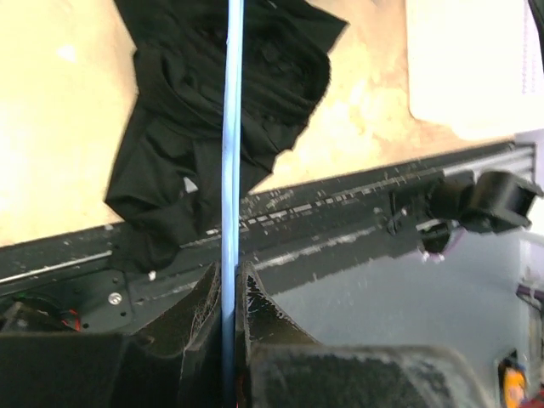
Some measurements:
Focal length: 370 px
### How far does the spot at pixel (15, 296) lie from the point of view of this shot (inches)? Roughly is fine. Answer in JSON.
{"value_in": 14}

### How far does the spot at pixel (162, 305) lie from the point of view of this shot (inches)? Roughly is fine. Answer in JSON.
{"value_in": 17}

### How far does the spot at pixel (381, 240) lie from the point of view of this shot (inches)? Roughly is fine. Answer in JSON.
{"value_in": 23}

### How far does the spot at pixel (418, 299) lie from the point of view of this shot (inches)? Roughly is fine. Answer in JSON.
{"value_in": 26}

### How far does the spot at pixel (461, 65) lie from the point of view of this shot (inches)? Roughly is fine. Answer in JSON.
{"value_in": 25}

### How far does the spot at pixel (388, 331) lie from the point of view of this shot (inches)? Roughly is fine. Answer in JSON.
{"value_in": 25}

